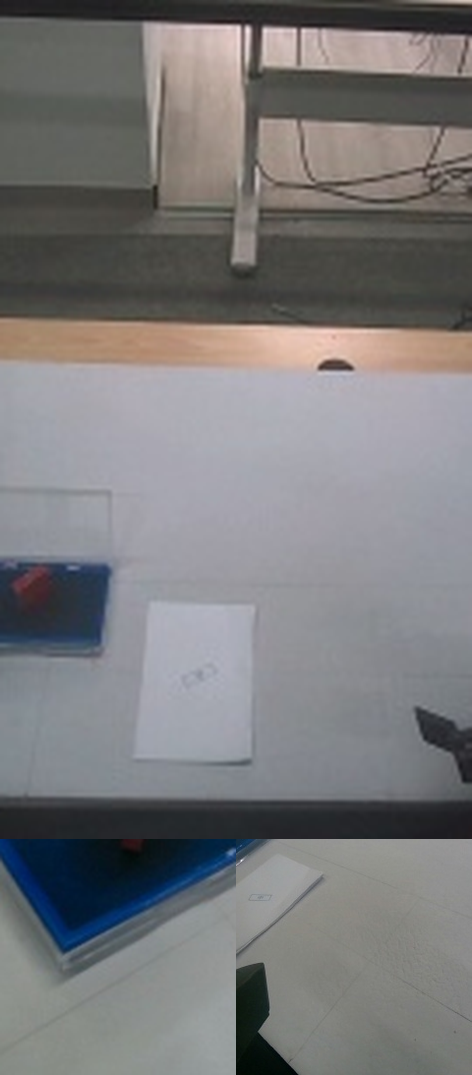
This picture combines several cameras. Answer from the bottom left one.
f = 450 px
Query: Give me the range from the camera to the blue case @ <67, 873>. (Unit: mm) No need to be exact.
Result: ~219 mm
Query: What's the camera depth reading for the surface at <224, 894>, in mm? No need to be exact.
Result: ~237 mm
Query: Find the depth of the surface at <132, 858>. (Unit: mm) No need to be exact.
Result: ~226 mm
Query: From where this photo was taken, how far away is the surface at <203, 1000>, in mm? No need to be exact.
Result: ~210 mm
Query: How far is the surface at <122, 936> from me, looking through this camera, in mm? No need to be exact.
Result: ~220 mm
Query: From the surface at <203, 1000>, how far is the blue case @ <67, 873>, in mm? No need to be exact.
Result: ~88 mm
